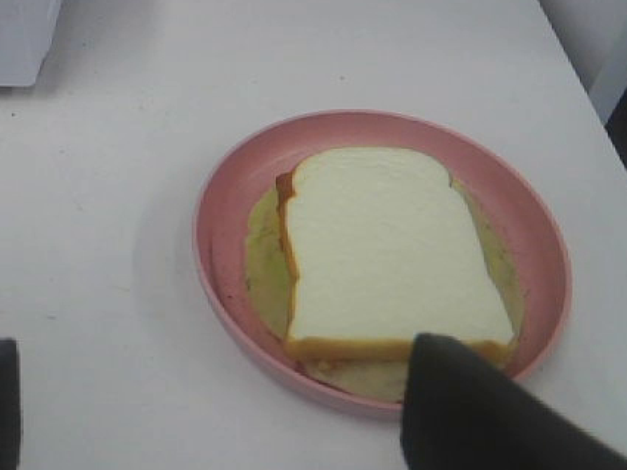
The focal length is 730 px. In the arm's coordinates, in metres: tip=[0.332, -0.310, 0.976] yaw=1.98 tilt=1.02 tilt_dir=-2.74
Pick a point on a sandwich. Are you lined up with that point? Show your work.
Sandwich: pixel (390, 251)
Going straight down, the gripper lands: below the image
Error right in the image ≈ 0.100 m
Error up in the image ≈ 0.162 m
Image right, in the arm's axes = (cos(yaw), sin(yaw)) = (cos(1.98), sin(1.98)) = (-0.398, 0.917)
Image up, in the arm's axes = (-sin(yaw), cos(yaw)) = (-0.917, -0.398)
Move = error right × image right + error up × image up = 0.100 × (-0.398, 0.917) + 0.162 × (-0.917, -0.398) = (-0.188, 0.027) m
Target = tip + move = (0.332, -0.310) + (-0.188, 0.027) = (0.144, -0.283) m
Length of the move = √((-0.188)² + 0.027²) = 0.190 m
Lined up (within 0.02 m)? 0.190 ≥ 0.02, so no
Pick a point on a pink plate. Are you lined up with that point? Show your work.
Pink plate: pixel (222, 220)
Going straight down, the gripper lands: below the image
Error right in the image ≈ 0.015 m
Error up in the image ≈ 0.213 m
Image right, in the arm's axes = (cos(yaw), sin(yaw)) = (cos(1.98), sin(1.98)) = (-0.398, 0.917)
Image up, in the arm's axes = (-sin(yaw), cos(yaw)) = (-0.917, -0.398)
Move = error right × image right + error up × image up = 0.015 × (-0.398, 0.917) + 0.213 × (-0.917, -0.398) = (-0.201, -0.071) m
Target = tip + move = (0.332, -0.310) + (-0.201, -0.071) = (0.131, -0.381) m
Length of the move = √((-0.201)² + (-0.071)²) = 0.213 m
Lined up (within 0.02 m)? 0.213 ≥ 0.02, so no
